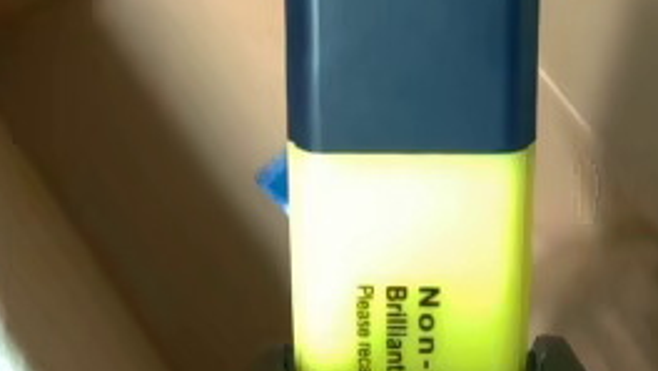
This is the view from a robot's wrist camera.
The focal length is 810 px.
Find the distance between the surface at [148, 36] and the camera. Use a full sentence. The distance from the camera to the surface at [148, 36] is 29.0 centimeters.
Find the distance between the surface at [128, 88] and the camera. Use a full sentence. The distance from the camera to the surface at [128, 88] is 28.9 centimeters.
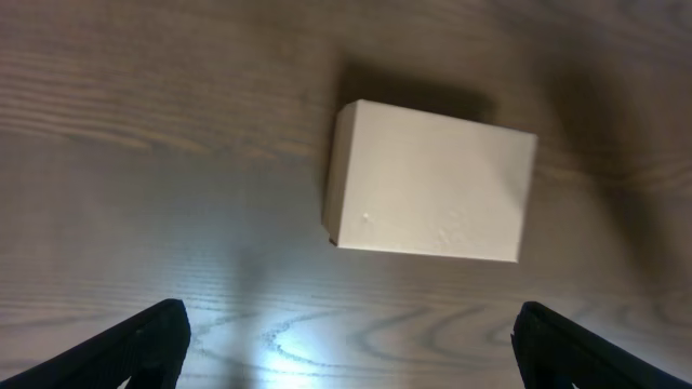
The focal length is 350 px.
Find the distance between the surface at [634, 128] and the camera. Use a full sentence. The distance from the camera to the surface at [634, 128] is 51.6 centimeters.
Find the distance between the surface at [465, 132] and the camera. Use a full sentence. The distance from the camera to the surface at [465, 132] is 33.9 centimeters.
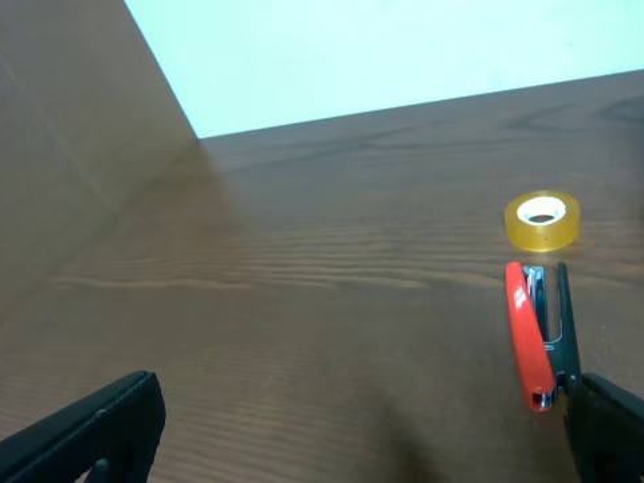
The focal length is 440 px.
Find the distance between the surface at [254, 55] and the camera. Use a full sentence. The distance from the camera to the surface at [254, 55] is 64.0 centimeters.
Find the distance between the surface at [86, 57] and the camera. Use a full sentence. The distance from the camera to the surface at [86, 57] is 59.7 centimeters.
